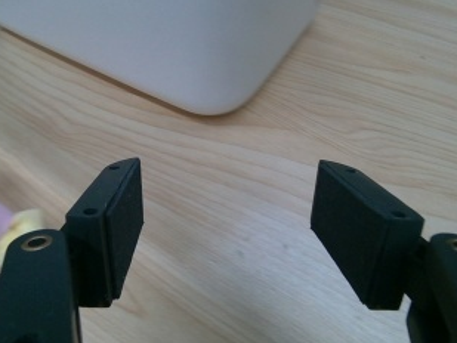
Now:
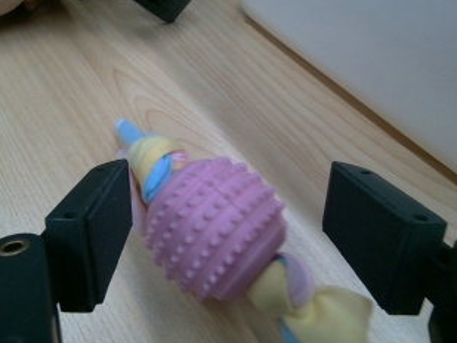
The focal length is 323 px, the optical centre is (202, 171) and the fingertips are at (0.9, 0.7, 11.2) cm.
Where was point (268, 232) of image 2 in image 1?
out of view
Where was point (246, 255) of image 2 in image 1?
out of view
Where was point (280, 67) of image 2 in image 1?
[30, 60]
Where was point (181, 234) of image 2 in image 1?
out of view
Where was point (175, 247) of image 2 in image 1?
out of view
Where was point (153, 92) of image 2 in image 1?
out of view
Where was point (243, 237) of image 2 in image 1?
out of view
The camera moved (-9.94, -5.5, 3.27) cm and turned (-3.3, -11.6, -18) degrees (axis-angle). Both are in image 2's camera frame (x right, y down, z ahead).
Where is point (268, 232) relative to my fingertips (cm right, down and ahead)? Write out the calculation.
Match in image 1: out of view, so can't triangulate
Depth by eye ≈ 11.1 cm
Right of the camera = (x - centre x) · depth / focal length = (268 - 202) · 11.1 / 323 = 2.3 cm
Down from the camera = (y - centre y) · depth / focal length = (232 - 171) · 11.1 / 323 = 2.1 cm
Offset = (right, down, depth) - fingertips = (2.3, 2.1, 11.1) - (0.9, 0.7, 11.2) = (1.4, 1.4, -0.1) cm
Between the fingers? maybe
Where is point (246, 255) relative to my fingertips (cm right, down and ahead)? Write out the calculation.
Match in image 1: out of view, so can't triangulate
Depth by eye ≈ 10.9 cm
Right of the camera = (x - centre x) · depth / focal length = (246 - 202) · 10.9 / 323 = 1.5 cm
Down from the camera = (y - centre y) · depth / focal length = (255 - 171) · 10.9 / 323 = 2.8 cm
Offset = (right, down, depth) - fingertips = (1.5, 2.8, 10.9) - (0.9, 0.7, 11.2) = (0.6, 2.1, -0.3) cm
Between the fingers? no
